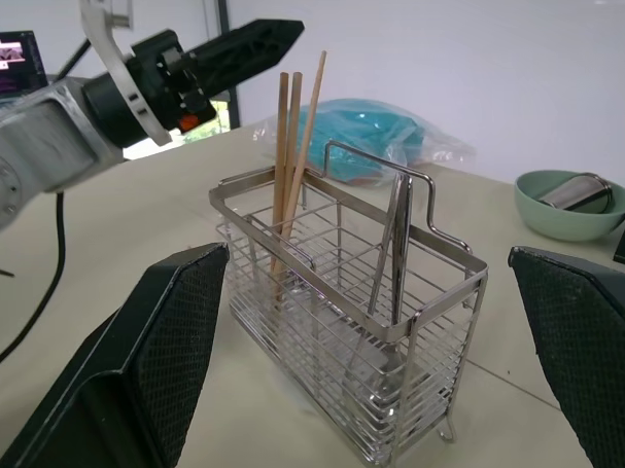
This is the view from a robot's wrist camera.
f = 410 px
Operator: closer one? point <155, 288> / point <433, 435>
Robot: Point <155, 288>.
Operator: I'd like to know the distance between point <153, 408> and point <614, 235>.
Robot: 58.6 cm.
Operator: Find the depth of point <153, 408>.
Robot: 6.2 cm.
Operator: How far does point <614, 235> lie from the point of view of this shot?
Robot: 49.7 cm.
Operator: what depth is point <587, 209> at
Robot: 50.0 cm.
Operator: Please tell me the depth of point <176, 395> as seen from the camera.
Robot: 7.0 cm.
